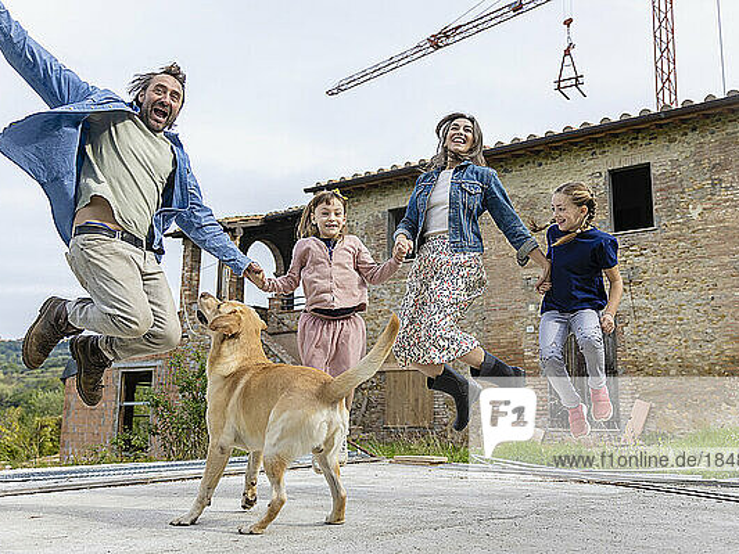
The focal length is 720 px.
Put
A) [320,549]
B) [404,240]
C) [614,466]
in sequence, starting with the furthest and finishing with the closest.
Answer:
[614,466]
[404,240]
[320,549]

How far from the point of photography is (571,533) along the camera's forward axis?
10.7ft

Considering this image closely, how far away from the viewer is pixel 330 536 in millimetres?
3141

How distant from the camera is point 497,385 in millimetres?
4364

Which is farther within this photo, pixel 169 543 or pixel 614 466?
pixel 614 466

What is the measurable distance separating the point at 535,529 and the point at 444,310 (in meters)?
1.34

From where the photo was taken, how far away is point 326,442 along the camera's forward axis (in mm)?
3423

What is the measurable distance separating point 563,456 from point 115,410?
45.6 ft

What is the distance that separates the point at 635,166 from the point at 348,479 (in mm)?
10107

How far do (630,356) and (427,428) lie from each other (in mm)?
4797

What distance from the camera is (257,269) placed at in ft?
15.4

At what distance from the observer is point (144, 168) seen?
4030mm

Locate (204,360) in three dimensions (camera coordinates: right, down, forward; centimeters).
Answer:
(-322, 164, 1406)

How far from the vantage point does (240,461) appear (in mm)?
7545

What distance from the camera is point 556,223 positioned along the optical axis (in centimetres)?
413

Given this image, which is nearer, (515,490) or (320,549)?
(320,549)

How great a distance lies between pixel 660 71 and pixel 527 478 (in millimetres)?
14778

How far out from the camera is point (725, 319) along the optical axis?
12723 mm

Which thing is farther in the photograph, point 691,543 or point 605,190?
point 605,190

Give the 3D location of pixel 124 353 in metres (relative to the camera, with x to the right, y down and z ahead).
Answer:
(-1.39, 0.44, 4.08)

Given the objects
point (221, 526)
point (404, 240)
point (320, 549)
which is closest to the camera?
point (320, 549)

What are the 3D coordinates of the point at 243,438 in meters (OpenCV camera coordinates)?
(-0.64, 0.82, 3.67)

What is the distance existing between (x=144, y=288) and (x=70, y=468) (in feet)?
10.3
